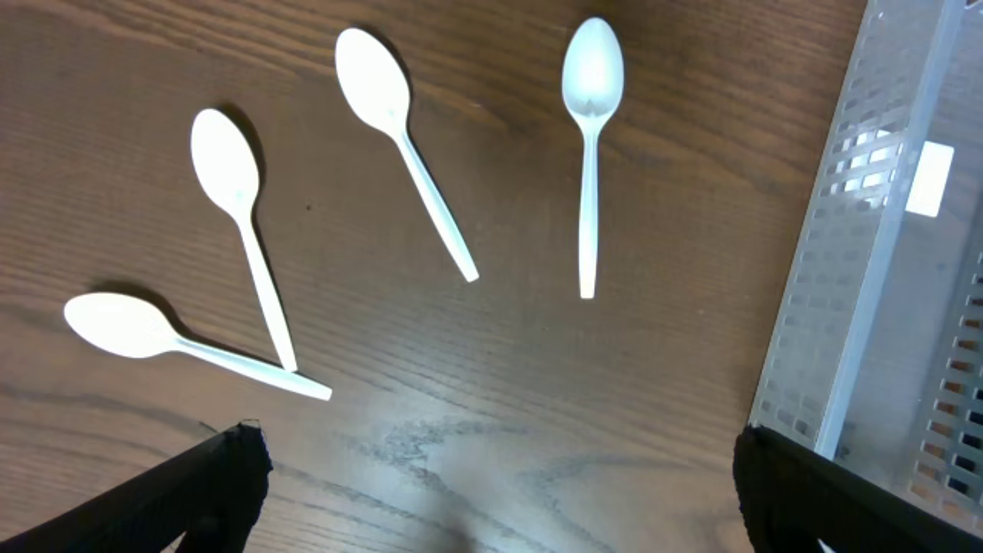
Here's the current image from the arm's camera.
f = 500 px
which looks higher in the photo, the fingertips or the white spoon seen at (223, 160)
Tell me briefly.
In the photo, the white spoon seen at (223, 160) appears higher than the fingertips.
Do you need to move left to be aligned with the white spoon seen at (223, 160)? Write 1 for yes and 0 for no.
1
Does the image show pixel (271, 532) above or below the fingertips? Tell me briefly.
Pixel (271, 532) appears below the fingertips in the image.
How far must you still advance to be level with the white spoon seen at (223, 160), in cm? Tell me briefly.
23.5 centimetres forward.
